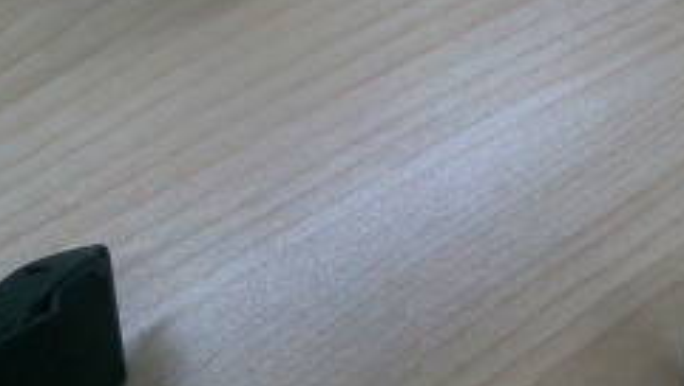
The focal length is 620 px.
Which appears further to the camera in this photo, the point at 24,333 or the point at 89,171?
the point at 89,171

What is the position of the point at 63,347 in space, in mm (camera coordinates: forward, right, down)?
(72, -33, 18)

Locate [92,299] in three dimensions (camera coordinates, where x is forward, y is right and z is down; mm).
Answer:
(78, -32, 14)

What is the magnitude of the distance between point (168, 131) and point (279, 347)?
0.049 meters

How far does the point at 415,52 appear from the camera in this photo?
0.131 m

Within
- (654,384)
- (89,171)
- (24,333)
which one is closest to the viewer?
(24,333)

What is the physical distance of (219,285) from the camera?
0.344 feet

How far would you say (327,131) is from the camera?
0.397ft

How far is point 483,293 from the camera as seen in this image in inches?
4.08

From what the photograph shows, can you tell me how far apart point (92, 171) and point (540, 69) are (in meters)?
0.091

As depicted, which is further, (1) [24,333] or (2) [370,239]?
(2) [370,239]

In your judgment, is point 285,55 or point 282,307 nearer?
point 282,307

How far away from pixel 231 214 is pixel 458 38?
6.2cm

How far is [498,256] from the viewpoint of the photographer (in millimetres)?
107

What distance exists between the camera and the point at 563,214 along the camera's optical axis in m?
0.112

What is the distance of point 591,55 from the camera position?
0.131 metres

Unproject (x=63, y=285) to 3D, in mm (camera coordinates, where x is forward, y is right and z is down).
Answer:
(73, -33, 11)

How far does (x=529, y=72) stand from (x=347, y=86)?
38 millimetres

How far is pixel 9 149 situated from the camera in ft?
0.391

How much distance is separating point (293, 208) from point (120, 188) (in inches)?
1.28

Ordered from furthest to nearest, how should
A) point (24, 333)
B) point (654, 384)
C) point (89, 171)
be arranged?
1. point (89, 171)
2. point (654, 384)
3. point (24, 333)

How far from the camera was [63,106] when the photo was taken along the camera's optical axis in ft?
0.408

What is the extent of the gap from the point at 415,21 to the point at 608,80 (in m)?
0.042
